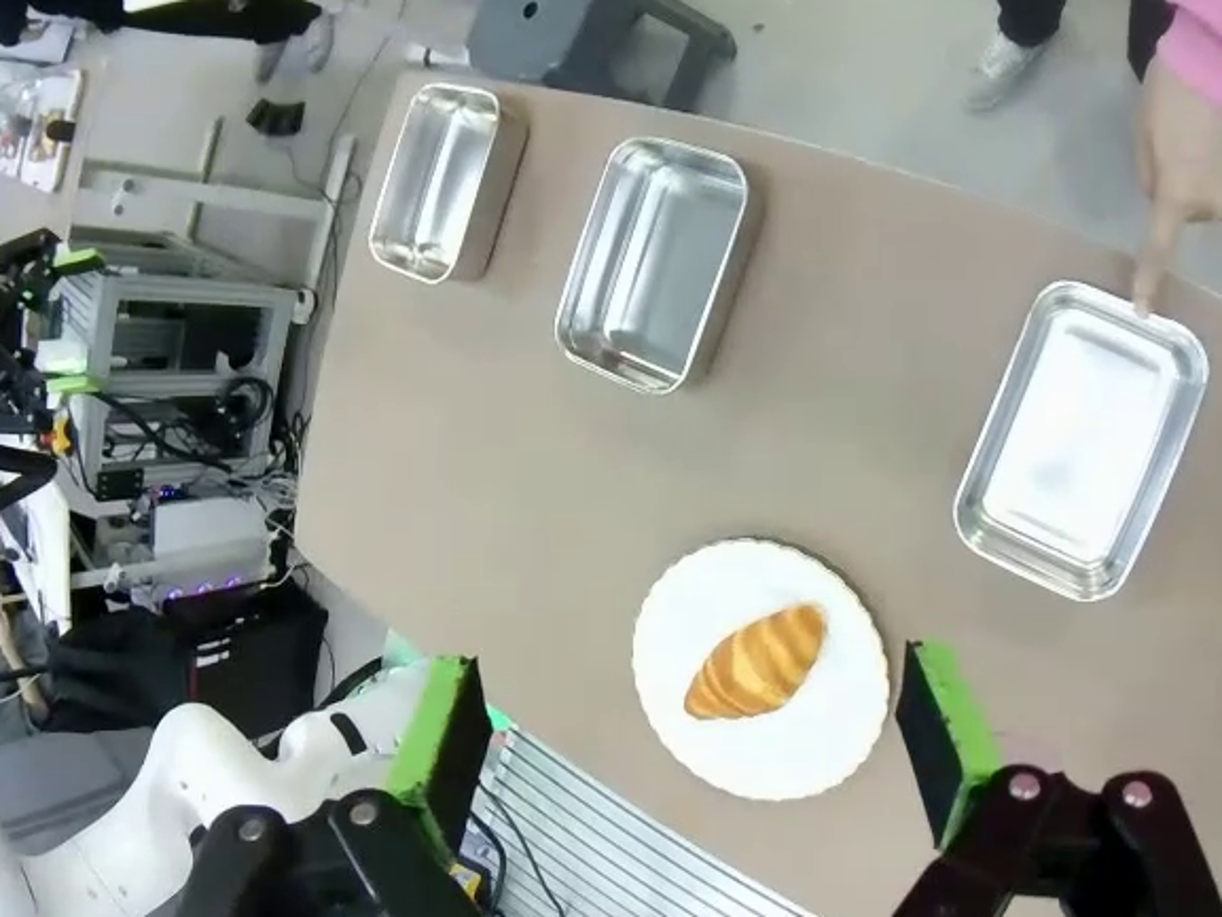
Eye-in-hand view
- Ignore everything else; how wide is the bread, in cm?
- 6.8 cm
- Need to know how long the container located at (x=659, y=261) is before moving on. Give it in cm.
- 19.3 cm
- distance camera the container located at (x=659, y=261)
Give it in cm.
- 61.6 cm
